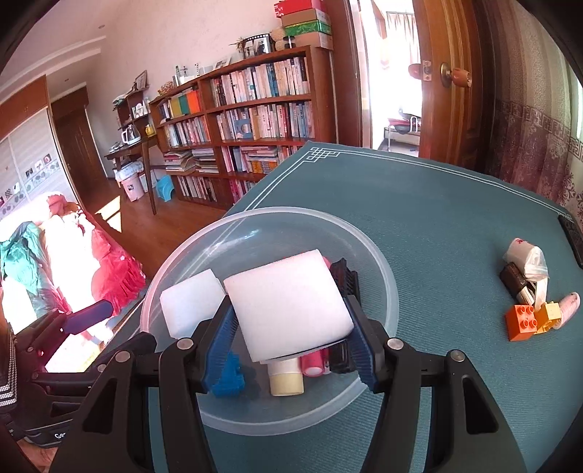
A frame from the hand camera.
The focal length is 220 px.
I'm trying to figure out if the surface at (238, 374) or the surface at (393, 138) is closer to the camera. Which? surface at (238, 374)
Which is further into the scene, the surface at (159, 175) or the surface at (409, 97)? surface at (409, 97)
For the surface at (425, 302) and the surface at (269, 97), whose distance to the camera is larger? surface at (269, 97)
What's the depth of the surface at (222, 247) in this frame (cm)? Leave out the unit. 24.9
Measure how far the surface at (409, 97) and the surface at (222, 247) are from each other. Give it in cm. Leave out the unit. 391.9
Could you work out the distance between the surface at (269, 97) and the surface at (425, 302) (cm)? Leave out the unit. 124.7
